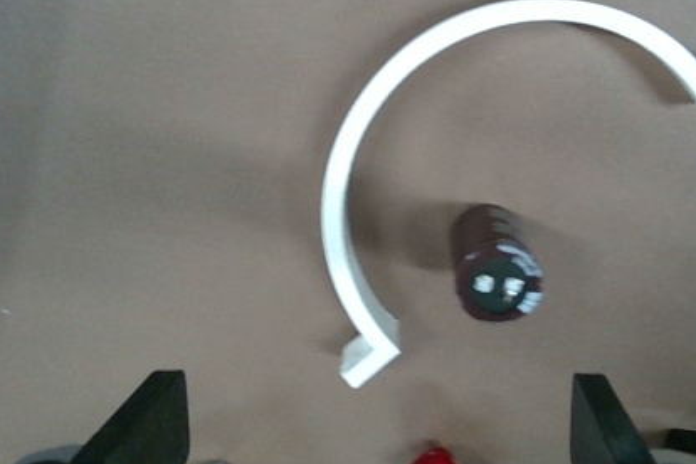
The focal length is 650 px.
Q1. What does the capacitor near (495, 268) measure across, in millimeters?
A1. approximately 26mm

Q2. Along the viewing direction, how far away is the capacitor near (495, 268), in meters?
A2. approximately 0.223m

